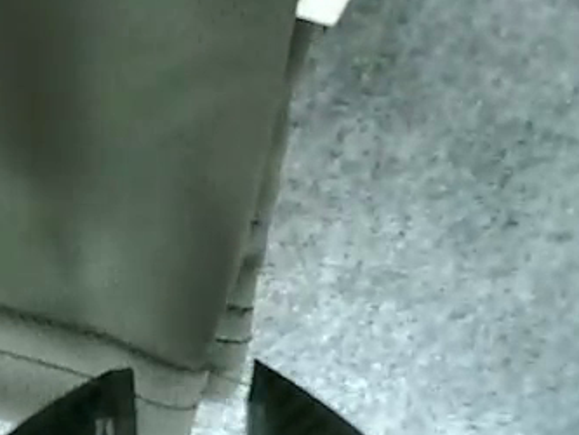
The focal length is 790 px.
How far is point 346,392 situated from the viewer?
0.193 meters

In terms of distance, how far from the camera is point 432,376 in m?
0.201

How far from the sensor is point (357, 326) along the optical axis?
7.19 inches

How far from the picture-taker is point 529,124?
0.548 ft

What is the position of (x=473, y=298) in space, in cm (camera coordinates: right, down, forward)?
(4.2, 1.9, 19.0)

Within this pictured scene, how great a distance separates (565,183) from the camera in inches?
7.08

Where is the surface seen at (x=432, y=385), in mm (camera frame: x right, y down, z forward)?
(35, 42, 203)

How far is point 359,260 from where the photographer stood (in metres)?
0.171

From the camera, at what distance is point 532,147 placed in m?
0.171

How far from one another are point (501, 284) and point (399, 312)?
0.025 meters

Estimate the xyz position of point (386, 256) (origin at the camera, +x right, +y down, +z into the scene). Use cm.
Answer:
(2.1, 0.8, 17.4)

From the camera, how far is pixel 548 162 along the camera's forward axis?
17.5 centimetres

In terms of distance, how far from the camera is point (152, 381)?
168 mm
